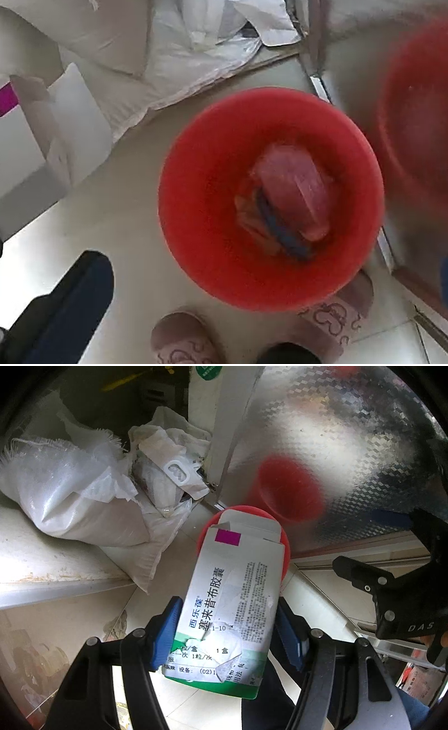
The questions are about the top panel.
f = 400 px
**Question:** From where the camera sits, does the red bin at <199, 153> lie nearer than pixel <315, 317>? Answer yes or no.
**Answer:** yes

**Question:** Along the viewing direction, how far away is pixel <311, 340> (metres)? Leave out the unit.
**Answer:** 0.531

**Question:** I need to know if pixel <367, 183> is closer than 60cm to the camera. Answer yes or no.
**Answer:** yes

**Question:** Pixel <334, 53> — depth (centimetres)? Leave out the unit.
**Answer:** 38.4

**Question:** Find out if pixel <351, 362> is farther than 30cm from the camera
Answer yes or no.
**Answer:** yes

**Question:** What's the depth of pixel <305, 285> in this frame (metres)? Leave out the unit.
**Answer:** 0.393

